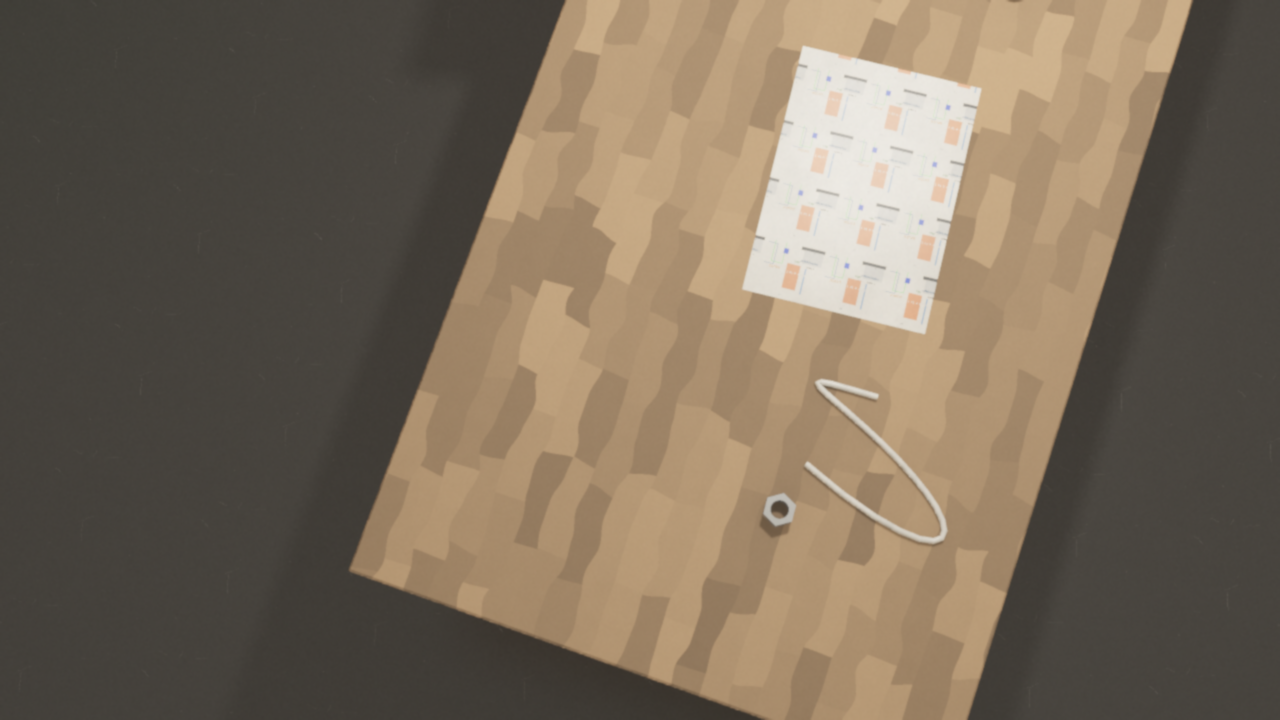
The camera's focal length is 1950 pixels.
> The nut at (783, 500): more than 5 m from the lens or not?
no
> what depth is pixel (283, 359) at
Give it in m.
Roughly 2.84 m.
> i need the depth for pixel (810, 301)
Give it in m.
Looks like 2.19 m.
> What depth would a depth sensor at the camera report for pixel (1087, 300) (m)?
About 2.19 m.
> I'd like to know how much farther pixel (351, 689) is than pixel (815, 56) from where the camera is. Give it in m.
0.50 m.
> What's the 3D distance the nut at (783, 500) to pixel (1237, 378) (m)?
approx 1.01 m
